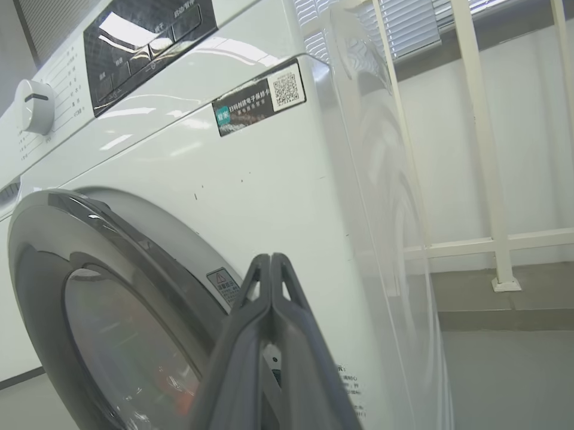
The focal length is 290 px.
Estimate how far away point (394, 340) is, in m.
0.203
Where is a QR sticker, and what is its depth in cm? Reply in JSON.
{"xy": [258, 98], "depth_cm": 16.9}
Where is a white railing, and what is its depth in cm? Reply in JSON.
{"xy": [482, 150], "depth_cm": 69.5}
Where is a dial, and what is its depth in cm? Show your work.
Position in the image: (35, 106)
Endpoints: (30, 132), (38, 82)
Size in pixels = √((38 − 30)² + (132 − 82)²) = 51 px
True size ≈ 5.2 cm
Distance from the camera = focal length × true size ÷ size in pixels = 290 × 5.2 ÷ 51 = 29.6 cm
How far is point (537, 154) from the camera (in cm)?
68.7
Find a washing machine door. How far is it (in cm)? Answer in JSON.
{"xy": [52, 239], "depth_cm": 25.2}
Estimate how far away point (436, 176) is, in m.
0.784
